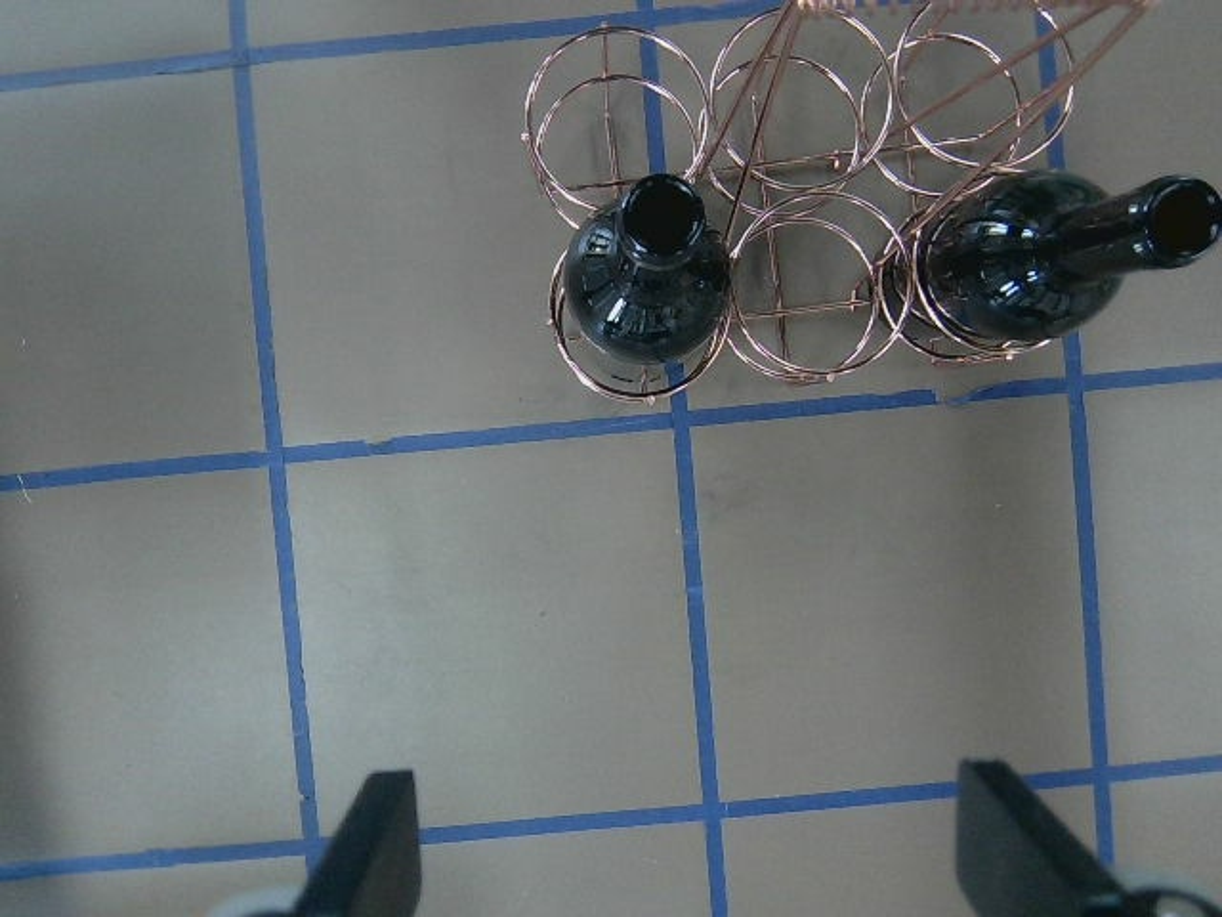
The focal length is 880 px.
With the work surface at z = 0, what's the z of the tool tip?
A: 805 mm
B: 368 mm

B: 368 mm

